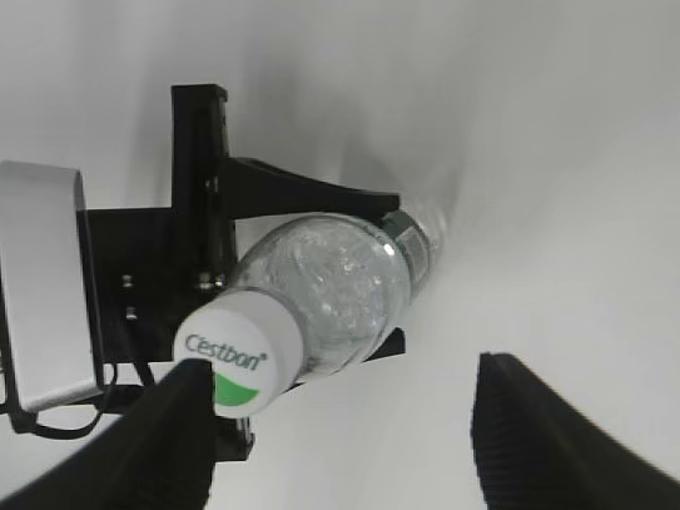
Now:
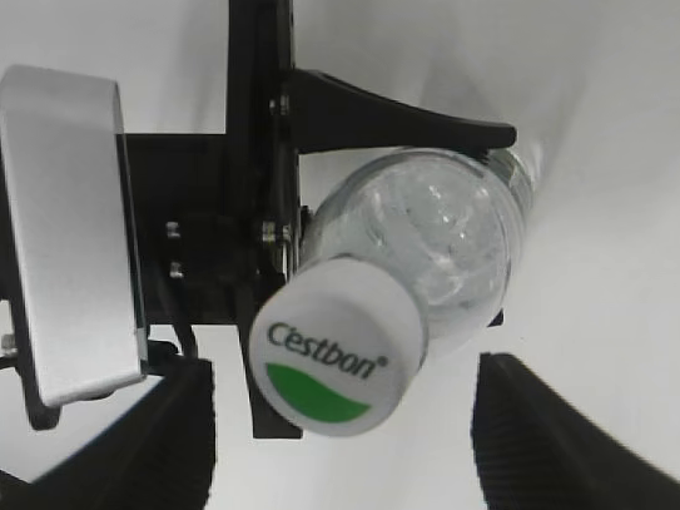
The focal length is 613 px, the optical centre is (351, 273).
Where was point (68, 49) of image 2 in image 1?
[44, 141]
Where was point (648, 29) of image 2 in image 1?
[511, 117]
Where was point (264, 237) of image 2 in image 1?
[202, 285]
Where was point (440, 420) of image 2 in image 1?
[372, 450]
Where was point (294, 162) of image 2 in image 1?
[230, 227]
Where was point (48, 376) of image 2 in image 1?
[25, 386]
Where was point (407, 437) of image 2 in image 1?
[345, 469]
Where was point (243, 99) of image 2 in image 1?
[185, 179]
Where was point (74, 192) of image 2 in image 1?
[46, 250]
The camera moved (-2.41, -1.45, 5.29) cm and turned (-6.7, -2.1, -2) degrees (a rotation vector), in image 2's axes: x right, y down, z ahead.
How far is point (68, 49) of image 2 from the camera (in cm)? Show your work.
In image 1: (44, 141)
Lens distortion: small
Without the rotation = (44, 141) rotated by (6.7, 2.1, 2) degrees = (68, 56)
Parallax in y = 56 - 49 = 7 px, too small to triangulate
Estimated depth ~ 37.6 cm
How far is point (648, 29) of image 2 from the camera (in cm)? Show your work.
In image 1: (511, 117)
Lens distortion: small
Without the rotation = (511, 117) rotated by (6.7, 2.1, 2) degrees = (549, 42)
Parallax in x = 549 - 648 = -99 px
Pixels from centre = 549 - 351 = 198 px
Depth = (focal length * move right - pixels from centre * move ahead) / parallax = (613 * (-2.41) - 198 * 5.29) / (-99) = (-1477.33 - 1047.42) / (-99) = -2524.75 / (-99) = 25.5 cm
